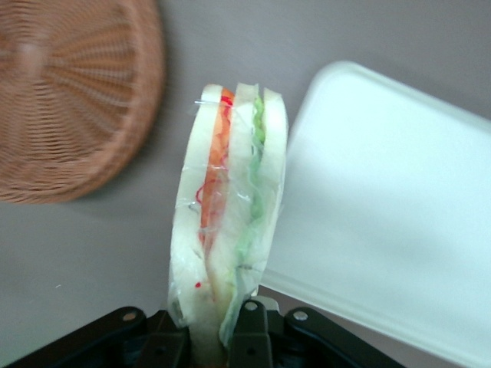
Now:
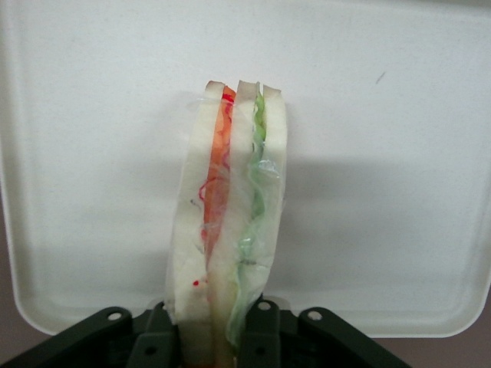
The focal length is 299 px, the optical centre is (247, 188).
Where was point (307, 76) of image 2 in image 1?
[475, 182]
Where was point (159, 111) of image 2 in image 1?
[375, 171]
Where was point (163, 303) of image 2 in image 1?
on the gripper
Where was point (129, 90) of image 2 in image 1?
[364, 153]
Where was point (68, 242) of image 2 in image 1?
[280, 227]
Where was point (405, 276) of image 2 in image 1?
[478, 325]
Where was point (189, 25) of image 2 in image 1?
[419, 130]
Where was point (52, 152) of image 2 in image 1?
[299, 172]
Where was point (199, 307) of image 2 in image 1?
moved
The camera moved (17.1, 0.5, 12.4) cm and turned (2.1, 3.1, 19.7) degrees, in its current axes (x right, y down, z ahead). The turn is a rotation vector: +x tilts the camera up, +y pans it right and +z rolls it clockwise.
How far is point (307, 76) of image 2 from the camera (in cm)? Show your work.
Match in image 1: (475, 182)
Lens distortion: small
With the camera's turn undone = (475, 182) rotated by (-2.1, -3.1, -19.7) degrees = (437, 122)
Shift in x = 437 - 307 = 130 px
Pixels from centre = 437 - 247 = 190 px
Depth = (focal length * move right - pixels from centre * move ahead) / shift = (299 * 17.1 - 190 * 12.4) / 130 = (5112.9 - 2356) / 130 = 2756.9 / 130 = 21.2 cm
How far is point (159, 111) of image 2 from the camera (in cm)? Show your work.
Match in image 1: (375, 171)
Lens distortion: small
With the camera's turn undone = (375, 171) rotated by (-2.1, -3.1, -19.7) degrees = (345, 144)
Shift in x = 345 - 159 = 186 px
Pixels from centre = 345 - 247 = 98 px
Depth = (focal length * move right - pixels from centre * move ahead) / shift = (299 * 17.1 - 98 * 12.4) / 186 = (5112.9 - 1215.2) / 186 = 3897.7 / 186 = 21.0 cm
